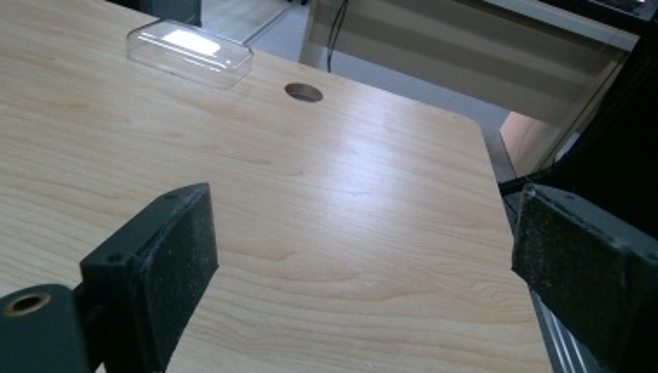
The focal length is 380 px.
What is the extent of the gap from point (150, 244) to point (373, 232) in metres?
0.26

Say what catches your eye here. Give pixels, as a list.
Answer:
- clear lid (188, 51)

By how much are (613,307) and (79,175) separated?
33.5cm

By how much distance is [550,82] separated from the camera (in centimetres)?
138.5

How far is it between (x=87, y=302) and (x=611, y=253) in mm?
95

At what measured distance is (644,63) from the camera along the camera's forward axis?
3.370 ft

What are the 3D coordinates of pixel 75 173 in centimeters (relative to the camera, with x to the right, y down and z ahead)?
(-19.4, -1.0, 29.6)

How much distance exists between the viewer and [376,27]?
138.7 centimetres

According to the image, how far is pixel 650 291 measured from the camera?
65 mm

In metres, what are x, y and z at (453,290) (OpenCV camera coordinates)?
(0.096, 0.080, 0.287)

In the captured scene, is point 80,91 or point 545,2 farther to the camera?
point 545,2

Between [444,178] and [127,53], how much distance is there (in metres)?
0.39

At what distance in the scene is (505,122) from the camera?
205.8 cm

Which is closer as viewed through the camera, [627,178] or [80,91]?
[80,91]

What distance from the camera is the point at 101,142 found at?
33.1 cm

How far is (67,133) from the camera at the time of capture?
33.1 centimetres

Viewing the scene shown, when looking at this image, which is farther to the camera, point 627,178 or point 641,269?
point 627,178

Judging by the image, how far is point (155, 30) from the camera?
45.8 cm
